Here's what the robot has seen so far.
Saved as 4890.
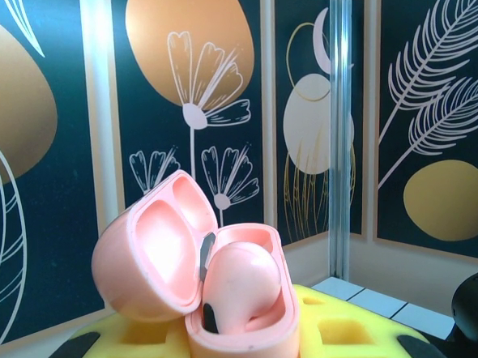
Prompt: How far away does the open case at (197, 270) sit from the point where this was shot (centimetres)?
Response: approximately 7.2 centimetres

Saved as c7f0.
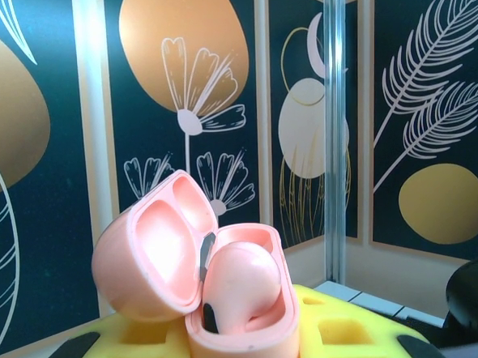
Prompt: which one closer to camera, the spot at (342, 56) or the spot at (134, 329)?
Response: the spot at (134, 329)

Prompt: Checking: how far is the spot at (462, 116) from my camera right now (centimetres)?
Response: approximately 64.9 centimetres

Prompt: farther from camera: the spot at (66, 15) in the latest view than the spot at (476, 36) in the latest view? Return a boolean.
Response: false

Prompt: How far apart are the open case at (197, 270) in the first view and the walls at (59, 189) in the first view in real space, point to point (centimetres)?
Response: approximately 44.0 centimetres

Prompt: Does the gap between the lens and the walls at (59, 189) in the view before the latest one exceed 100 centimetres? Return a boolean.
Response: false

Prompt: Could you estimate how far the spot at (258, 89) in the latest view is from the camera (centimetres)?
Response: approximately 68.4 centimetres

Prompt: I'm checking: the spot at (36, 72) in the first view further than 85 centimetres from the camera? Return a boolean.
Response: false

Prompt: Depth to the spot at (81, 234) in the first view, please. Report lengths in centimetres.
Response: approximately 46.5 centimetres

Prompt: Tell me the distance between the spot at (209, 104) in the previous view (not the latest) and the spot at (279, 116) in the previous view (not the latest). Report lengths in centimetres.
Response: approximately 19.2 centimetres

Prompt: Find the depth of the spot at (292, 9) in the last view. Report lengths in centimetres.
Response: approximately 74.3 centimetres

